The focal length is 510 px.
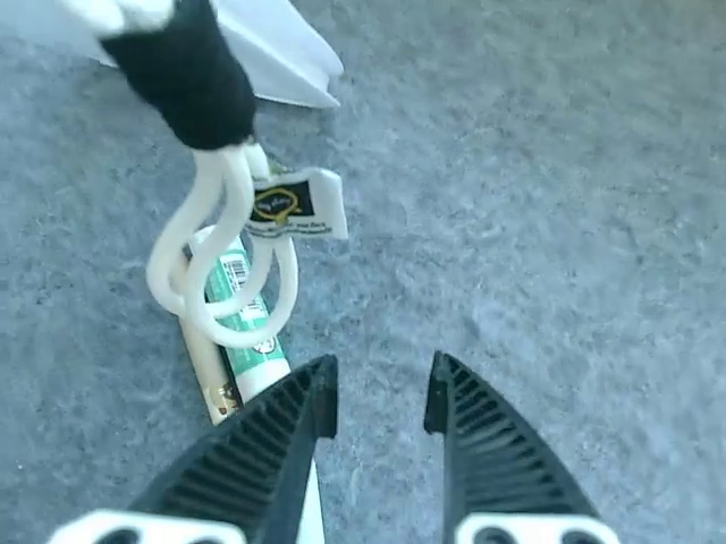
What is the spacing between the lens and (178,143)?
0.236 m

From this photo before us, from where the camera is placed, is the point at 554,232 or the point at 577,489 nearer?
the point at 577,489

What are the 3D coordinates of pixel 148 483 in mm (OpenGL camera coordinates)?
(-85, -78, -191)

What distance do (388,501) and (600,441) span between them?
0.273ft

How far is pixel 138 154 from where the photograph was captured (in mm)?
234

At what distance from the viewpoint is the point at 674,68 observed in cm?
25.0

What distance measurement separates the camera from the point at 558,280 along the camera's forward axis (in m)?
0.215

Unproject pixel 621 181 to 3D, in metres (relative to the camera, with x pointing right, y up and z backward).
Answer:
(0.109, 0.041, -0.229)

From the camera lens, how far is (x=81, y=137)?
0.237 m

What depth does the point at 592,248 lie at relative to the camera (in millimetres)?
219

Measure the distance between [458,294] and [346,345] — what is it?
51 millimetres

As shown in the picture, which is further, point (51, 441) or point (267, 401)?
point (51, 441)

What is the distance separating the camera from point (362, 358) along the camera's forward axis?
0.204 meters

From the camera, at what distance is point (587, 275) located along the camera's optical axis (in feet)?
0.707

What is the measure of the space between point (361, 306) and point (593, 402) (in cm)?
9.8

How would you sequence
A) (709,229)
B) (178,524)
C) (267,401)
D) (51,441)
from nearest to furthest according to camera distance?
(178,524) → (267,401) → (51,441) → (709,229)

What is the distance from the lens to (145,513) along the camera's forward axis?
0.244 ft

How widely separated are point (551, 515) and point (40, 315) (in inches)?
8.34

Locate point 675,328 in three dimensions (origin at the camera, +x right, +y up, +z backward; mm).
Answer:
(121, -22, -209)

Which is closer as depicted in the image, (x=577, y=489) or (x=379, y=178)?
(x=577, y=489)

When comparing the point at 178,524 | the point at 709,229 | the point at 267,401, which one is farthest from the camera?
the point at 709,229

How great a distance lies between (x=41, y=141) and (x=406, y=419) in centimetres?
20.8
